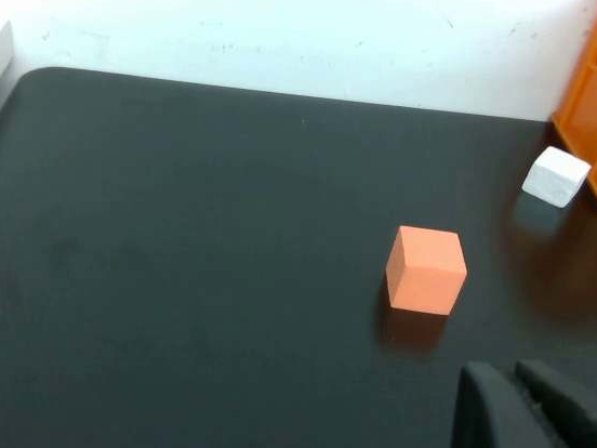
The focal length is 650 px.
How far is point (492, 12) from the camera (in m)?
0.560
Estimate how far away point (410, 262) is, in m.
0.384
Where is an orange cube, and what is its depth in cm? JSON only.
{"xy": [426, 268], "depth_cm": 38.2}
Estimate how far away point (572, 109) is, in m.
0.583
